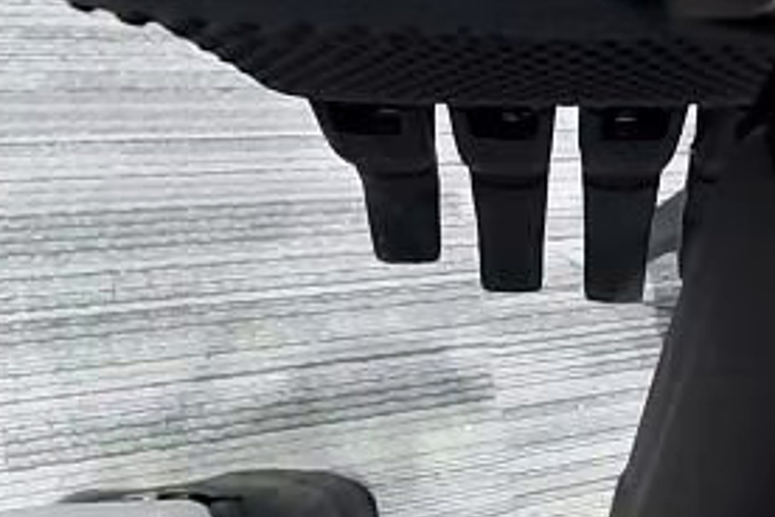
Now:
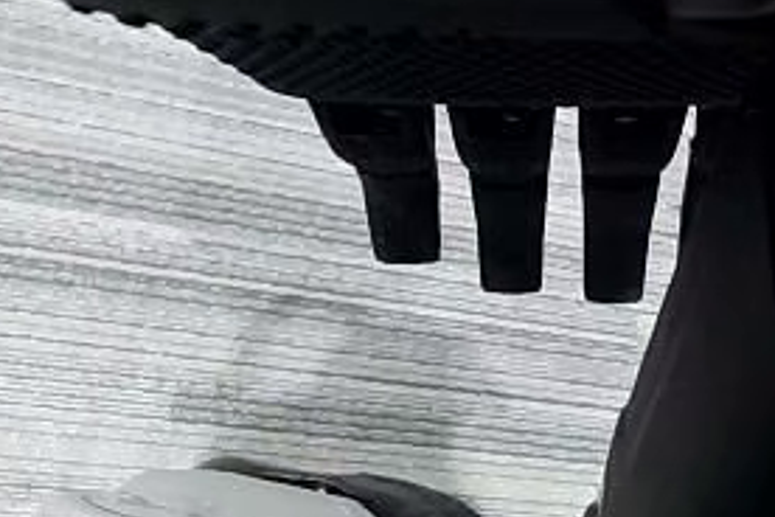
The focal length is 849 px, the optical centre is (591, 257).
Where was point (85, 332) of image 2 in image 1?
out of view
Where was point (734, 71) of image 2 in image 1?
on the gripper
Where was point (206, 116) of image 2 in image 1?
out of view
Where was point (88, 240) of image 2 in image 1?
out of view
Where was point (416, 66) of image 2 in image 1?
on the gripper
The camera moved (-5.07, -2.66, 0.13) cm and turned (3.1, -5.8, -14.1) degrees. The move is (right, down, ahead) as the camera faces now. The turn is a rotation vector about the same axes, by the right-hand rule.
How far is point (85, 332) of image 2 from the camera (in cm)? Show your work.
Match in image 1: out of view, so can't triangulate
Estimated depth ≈ 47.9 cm
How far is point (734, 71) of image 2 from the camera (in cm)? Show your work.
Match in image 1: it moves with the camera, so can't triangulate
Estimated depth ≈ 7.2 cm
